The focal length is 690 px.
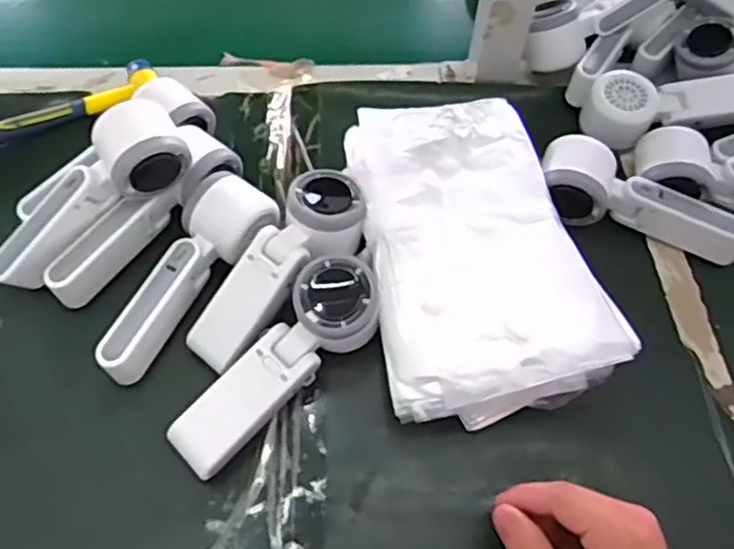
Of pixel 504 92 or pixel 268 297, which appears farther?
pixel 504 92

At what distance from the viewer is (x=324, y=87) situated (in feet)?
2.027

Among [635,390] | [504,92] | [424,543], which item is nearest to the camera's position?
[424,543]

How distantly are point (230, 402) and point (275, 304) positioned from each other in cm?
7.0

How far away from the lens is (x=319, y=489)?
47.1 centimetres

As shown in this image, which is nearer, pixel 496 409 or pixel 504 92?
pixel 496 409

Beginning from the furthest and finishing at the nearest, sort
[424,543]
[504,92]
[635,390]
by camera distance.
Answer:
1. [504,92]
2. [635,390]
3. [424,543]

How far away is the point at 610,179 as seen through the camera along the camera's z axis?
54.6 centimetres

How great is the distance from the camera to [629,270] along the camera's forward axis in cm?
55.7

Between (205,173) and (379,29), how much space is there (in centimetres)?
52.2

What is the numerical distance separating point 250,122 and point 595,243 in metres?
0.318

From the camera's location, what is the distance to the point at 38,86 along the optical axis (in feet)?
2.059

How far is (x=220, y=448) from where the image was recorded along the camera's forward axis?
1.510 feet

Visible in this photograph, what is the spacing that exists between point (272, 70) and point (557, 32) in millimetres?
275

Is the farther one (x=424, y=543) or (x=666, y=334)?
(x=666, y=334)

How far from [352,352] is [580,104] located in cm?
31.6

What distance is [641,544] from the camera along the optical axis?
1.316 ft

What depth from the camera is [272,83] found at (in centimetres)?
63.9

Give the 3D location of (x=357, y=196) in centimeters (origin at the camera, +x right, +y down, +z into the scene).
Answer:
(-0.7, -6.1, 50.7)

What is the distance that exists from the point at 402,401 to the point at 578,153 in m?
0.246

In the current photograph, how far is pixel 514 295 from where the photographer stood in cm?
49.1

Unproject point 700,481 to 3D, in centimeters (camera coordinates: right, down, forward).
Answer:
(22.6, 13.5, 49.4)

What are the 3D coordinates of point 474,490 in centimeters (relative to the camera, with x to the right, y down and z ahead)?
(6.9, 13.5, 47.1)
